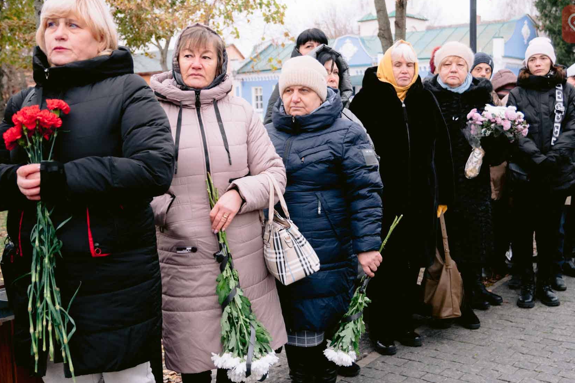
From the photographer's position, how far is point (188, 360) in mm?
2967

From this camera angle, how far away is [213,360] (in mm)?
2935

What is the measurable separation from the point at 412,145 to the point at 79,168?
291cm

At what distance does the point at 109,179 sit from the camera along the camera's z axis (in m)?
2.27

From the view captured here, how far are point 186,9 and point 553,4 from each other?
2960 centimetres

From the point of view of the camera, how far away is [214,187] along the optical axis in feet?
9.72

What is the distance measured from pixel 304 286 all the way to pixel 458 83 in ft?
8.80

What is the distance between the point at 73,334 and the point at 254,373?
968 millimetres

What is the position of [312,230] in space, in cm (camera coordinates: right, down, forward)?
(15, 24, 355)

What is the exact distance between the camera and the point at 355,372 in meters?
4.35

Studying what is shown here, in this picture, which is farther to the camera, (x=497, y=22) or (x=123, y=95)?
(x=497, y=22)

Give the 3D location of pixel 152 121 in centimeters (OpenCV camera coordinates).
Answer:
(-56, -29, 246)

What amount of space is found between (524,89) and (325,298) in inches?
140

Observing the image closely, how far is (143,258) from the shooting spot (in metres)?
2.46

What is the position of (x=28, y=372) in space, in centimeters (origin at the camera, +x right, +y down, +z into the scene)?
(-113, 79, 257)

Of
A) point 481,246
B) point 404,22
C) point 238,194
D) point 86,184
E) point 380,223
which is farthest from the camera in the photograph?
point 404,22

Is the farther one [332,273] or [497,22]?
[497,22]

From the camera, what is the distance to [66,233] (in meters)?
2.32

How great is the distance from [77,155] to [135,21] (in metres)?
10.6

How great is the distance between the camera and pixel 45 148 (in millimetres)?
2333

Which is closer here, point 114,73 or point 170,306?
point 114,73

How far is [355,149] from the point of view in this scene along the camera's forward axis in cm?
358

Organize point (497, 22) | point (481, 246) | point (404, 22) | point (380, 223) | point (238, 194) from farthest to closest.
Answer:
point (497, 22) > point (404, 22) > point (481, 246) > point (380, 223) > point (238, 194)
